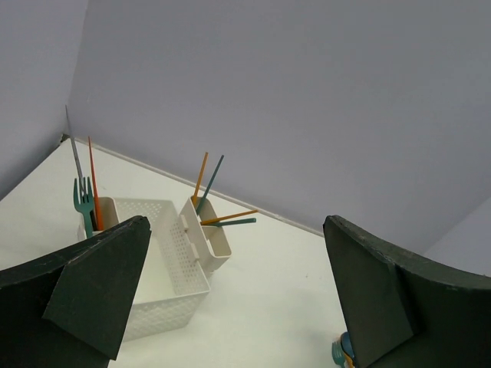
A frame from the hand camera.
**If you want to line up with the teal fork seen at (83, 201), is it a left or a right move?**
left

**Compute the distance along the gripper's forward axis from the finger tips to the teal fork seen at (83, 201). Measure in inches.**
about 5.2 inches

